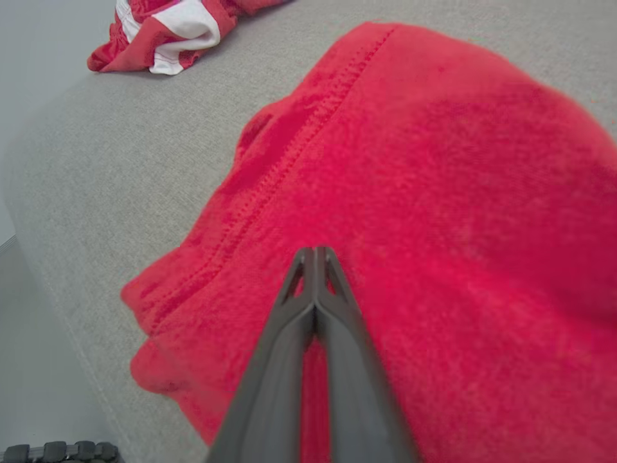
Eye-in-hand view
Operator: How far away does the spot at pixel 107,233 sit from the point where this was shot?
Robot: 19.8 cm
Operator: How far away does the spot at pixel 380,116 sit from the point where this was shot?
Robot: 11.9 cm
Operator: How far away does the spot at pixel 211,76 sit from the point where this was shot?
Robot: 25.5 cm
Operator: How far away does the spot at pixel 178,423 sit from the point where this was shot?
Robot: 13.1 cm
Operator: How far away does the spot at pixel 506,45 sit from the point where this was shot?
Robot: 19.1 cm
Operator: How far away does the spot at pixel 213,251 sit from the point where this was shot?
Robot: 13.0 cm
